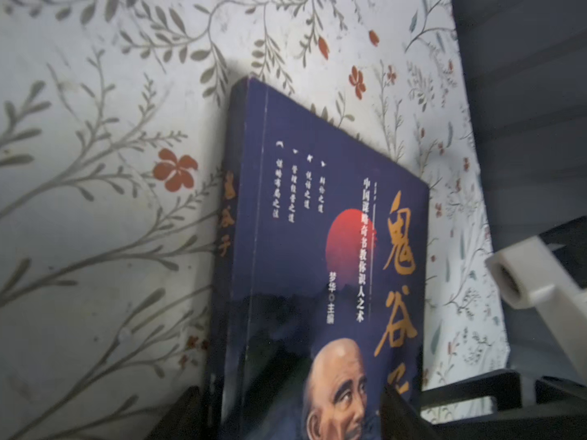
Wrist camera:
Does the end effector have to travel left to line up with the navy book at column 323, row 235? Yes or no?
no
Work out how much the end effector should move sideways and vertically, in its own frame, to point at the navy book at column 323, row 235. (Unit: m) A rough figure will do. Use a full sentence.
Aligning the claw with the navy book at column 323, row 235 in the tool frame takes 0.01 m to the right and 0.04 m up.
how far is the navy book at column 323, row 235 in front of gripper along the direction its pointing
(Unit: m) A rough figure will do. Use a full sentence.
In the pointing direction, the distance still to close between the jaws and the navy book at column 323, row 235 is 0.04 m.
